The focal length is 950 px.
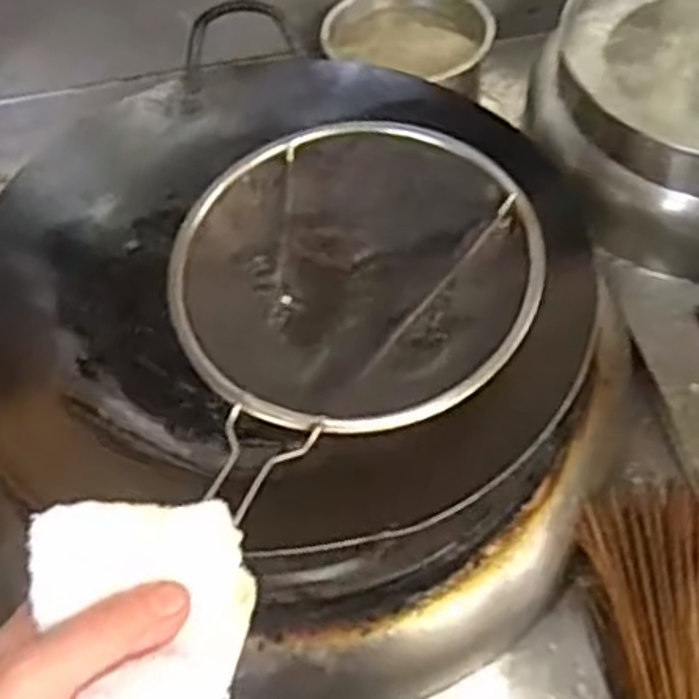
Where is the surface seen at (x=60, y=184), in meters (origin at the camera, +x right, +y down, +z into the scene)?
(-0.221, -0.128, 0.727)

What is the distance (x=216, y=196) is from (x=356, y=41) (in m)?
0.387

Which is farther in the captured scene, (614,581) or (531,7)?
(531,7)

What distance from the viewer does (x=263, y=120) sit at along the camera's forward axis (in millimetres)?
781

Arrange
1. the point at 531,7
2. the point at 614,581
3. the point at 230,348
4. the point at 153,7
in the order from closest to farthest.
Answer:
the point at 230,348
the point at 614,581
the point at 153,7
the point at 531,7

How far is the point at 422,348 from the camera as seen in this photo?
61.1 cm

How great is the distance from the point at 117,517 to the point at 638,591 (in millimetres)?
398

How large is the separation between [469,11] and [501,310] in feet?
1.591

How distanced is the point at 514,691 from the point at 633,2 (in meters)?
0.653

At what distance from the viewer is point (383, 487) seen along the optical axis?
2.167 feet

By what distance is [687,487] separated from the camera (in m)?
0.699

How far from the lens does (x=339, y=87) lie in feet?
2.567

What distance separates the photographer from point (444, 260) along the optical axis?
65.3 cm

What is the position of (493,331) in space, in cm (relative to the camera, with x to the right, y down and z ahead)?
(9.1, -1.3, 60.0)

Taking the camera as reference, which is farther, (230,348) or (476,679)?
(476,679)

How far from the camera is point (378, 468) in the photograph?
65.9 cm

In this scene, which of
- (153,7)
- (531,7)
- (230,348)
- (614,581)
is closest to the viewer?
(230,348)

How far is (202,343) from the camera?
606 millimetres

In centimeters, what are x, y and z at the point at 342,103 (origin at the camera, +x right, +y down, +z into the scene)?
(-0.6, -20.8, 78.3)

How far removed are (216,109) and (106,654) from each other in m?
0.525

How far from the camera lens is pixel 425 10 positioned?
3.167 feet

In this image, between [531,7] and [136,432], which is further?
[531,7]
